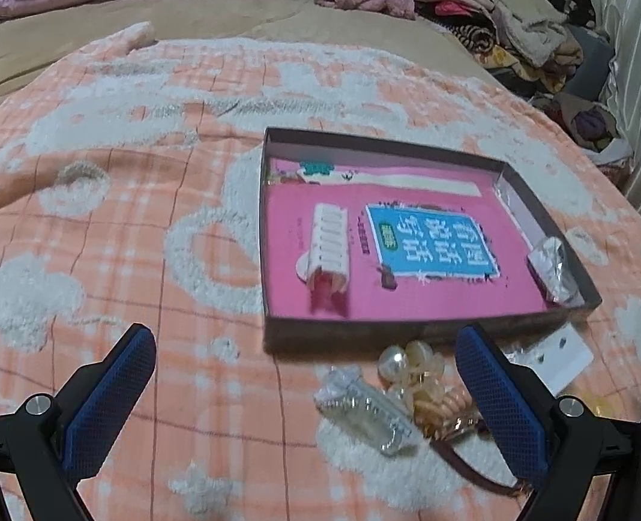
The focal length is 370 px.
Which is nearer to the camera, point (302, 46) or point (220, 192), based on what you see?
point (220, 192)

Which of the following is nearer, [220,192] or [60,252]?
[60,252]

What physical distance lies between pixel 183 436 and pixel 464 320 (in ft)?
0.62

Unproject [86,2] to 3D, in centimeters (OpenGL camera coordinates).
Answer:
(-85.9, 93.4, -90.5)

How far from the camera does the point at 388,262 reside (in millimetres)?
305

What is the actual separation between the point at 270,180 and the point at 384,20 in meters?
1.16

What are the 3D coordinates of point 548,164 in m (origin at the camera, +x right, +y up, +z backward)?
(0.397, 0.156, -0.536)

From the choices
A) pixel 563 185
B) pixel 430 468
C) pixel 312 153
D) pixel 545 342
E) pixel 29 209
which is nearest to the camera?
pixel 430 468

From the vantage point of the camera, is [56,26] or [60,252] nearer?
[60,252]

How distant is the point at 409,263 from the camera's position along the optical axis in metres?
0.31

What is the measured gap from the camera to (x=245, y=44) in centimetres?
64.3

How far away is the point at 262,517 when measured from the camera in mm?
168

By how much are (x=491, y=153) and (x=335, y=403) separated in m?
0.46

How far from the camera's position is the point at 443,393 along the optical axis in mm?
221

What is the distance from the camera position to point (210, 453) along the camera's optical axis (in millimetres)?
184

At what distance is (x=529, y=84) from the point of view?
145.6 cm

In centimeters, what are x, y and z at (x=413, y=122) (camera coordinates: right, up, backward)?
(14.6, 21.0, -52.8)

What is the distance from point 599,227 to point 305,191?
435mm

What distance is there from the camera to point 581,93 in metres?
1.42

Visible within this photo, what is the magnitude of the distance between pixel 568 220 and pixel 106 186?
555 millimetres

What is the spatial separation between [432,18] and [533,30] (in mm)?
511

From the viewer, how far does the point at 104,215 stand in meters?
0.28

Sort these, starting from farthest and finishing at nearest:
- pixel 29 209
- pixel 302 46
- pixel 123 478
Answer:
pixel 302 46 → pixel 29 209 → pixel 123 478
